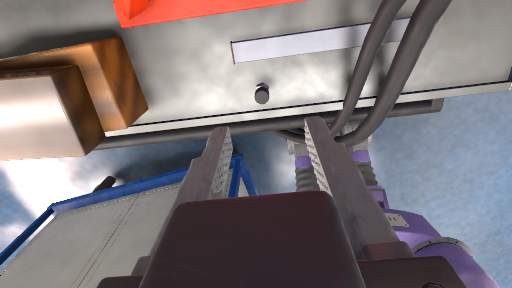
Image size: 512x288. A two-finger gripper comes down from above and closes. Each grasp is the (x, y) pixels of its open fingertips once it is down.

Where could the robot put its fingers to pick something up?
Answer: [[247, 89], [277, 90]]

